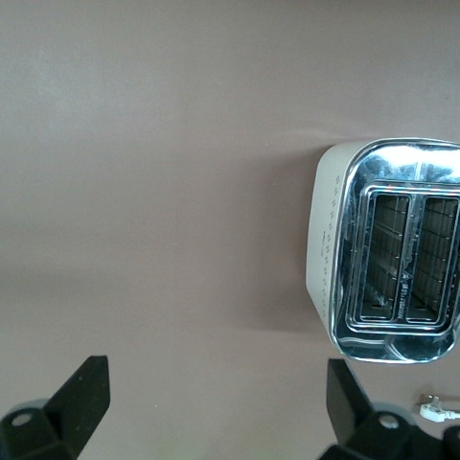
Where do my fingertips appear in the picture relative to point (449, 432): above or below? Above
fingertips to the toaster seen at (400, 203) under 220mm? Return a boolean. False
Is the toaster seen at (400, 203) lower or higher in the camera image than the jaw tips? Higher
